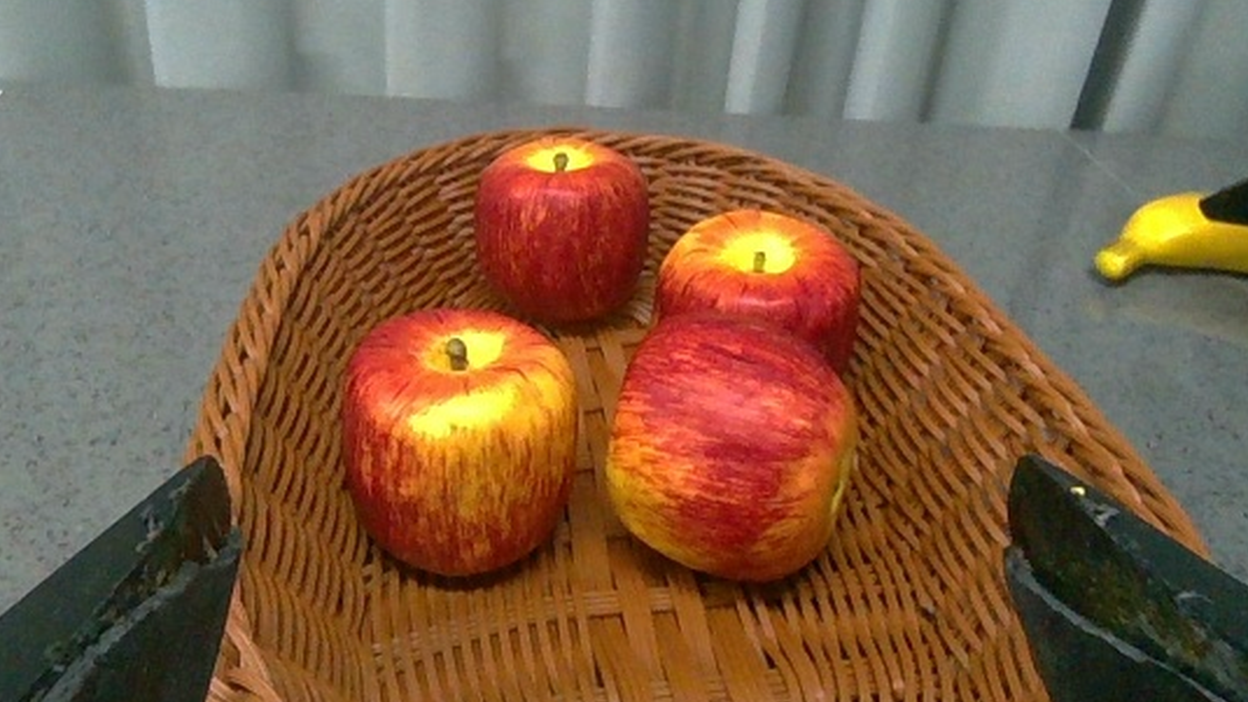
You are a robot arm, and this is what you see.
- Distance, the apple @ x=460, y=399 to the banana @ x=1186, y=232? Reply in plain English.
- From the apple @ x=460, y=399 to the banana @ x=1186, y=232 it is 40.9 centimeters.
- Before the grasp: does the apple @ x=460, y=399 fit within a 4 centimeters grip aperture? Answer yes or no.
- no
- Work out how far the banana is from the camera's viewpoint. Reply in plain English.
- The camera is separated from the banana by 45.4 centimeters.
